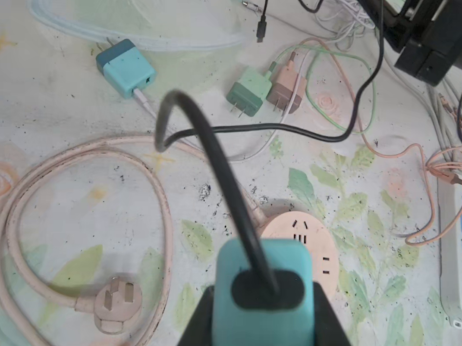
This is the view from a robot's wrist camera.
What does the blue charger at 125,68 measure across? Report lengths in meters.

0.043m

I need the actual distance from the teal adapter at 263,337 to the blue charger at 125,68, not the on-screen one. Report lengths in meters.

0.294m

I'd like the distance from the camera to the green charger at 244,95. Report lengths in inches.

14.1in

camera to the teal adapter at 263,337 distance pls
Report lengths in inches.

2.8in

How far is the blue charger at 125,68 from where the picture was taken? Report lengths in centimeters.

30.2cm

